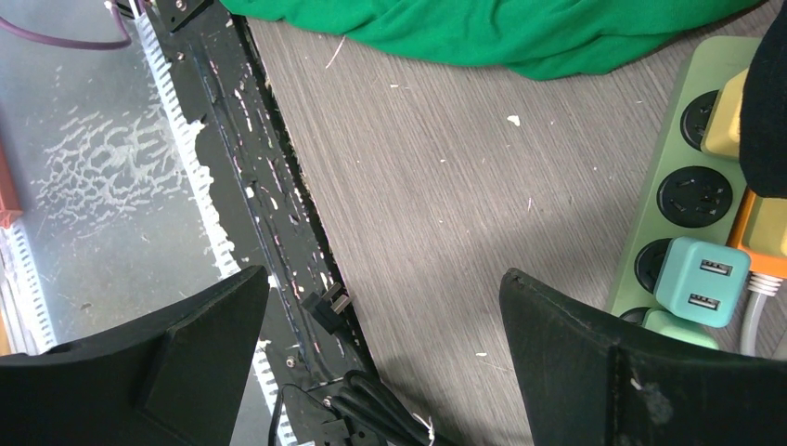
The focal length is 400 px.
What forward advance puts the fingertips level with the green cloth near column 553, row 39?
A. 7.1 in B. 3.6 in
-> A
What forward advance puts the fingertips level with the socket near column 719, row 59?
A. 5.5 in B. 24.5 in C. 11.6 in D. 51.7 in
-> A
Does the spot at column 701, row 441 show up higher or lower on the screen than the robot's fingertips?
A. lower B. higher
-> A
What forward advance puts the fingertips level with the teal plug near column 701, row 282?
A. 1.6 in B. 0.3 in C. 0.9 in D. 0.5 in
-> C
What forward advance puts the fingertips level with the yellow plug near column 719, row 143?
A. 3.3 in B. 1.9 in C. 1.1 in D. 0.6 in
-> A
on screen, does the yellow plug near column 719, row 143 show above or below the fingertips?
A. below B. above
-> B
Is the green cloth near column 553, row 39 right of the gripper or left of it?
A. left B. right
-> B
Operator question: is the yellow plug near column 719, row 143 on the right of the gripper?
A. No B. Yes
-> B
